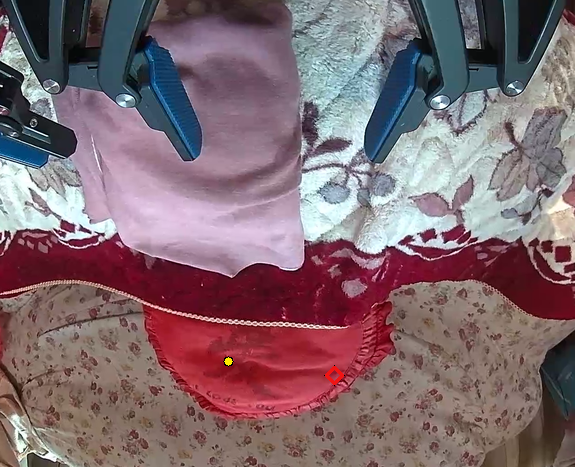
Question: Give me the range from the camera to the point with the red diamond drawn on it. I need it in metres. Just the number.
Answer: 0.374

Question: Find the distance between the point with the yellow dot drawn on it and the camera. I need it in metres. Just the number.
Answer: 0.369

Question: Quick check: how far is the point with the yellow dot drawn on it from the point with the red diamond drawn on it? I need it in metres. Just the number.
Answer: 0.157

